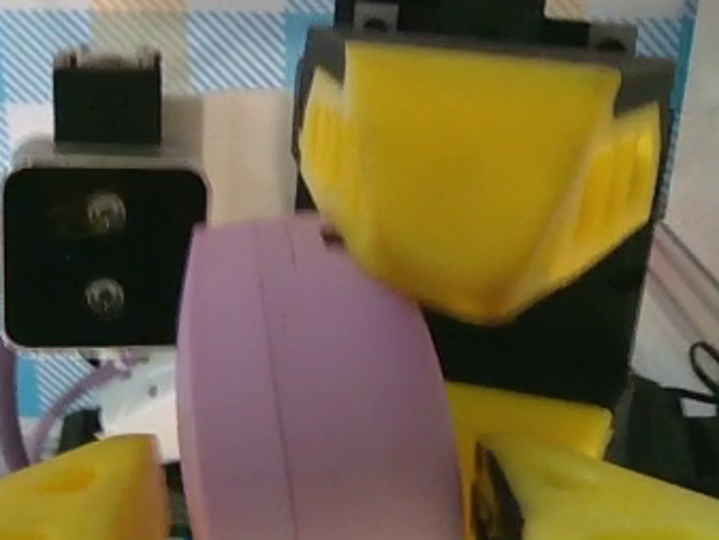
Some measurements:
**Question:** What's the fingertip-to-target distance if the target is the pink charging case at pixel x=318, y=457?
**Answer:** about 0.018m

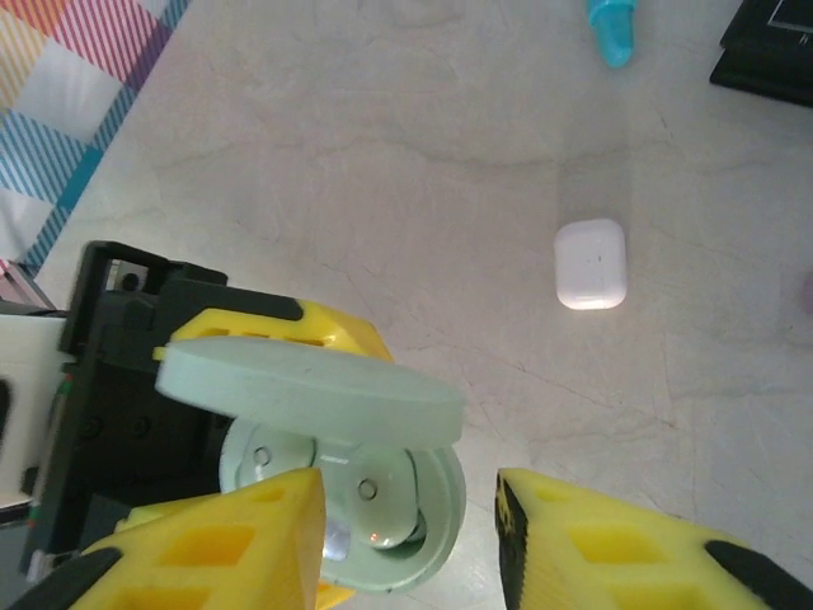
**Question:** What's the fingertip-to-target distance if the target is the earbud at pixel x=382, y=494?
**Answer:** about 0.011m

